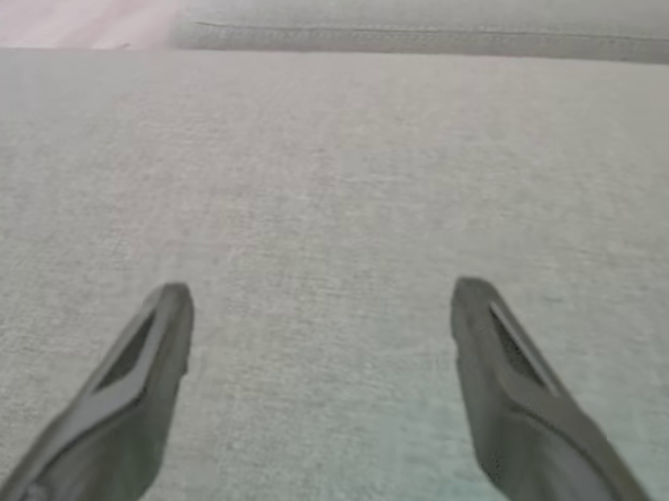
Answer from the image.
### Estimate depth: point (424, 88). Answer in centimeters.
31.6 centimeters

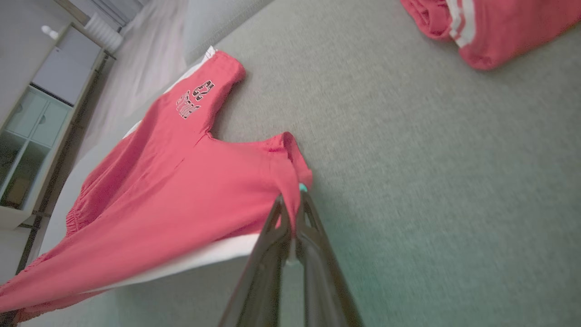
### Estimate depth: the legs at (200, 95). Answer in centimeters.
29.5 centimeters

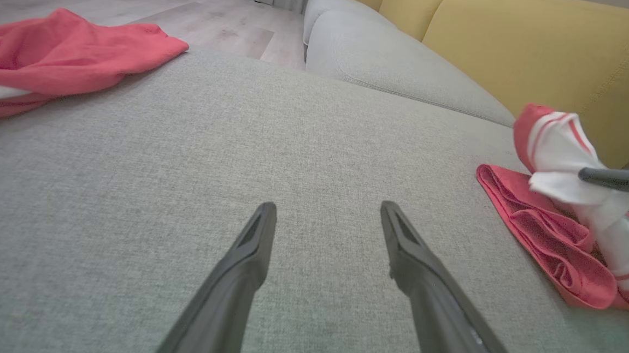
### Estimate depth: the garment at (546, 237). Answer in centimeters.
19.5 centimeters

